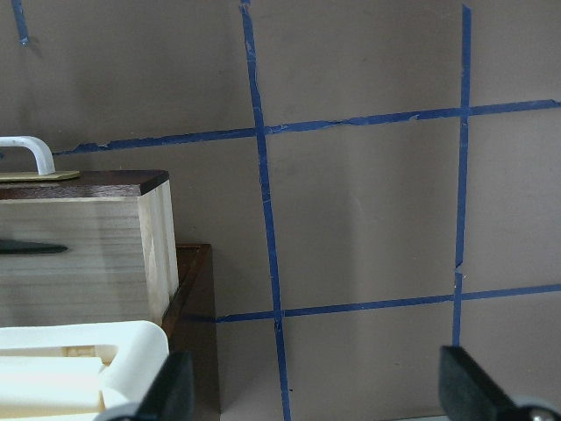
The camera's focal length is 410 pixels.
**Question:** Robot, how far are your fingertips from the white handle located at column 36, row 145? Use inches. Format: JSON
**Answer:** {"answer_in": 11.1}

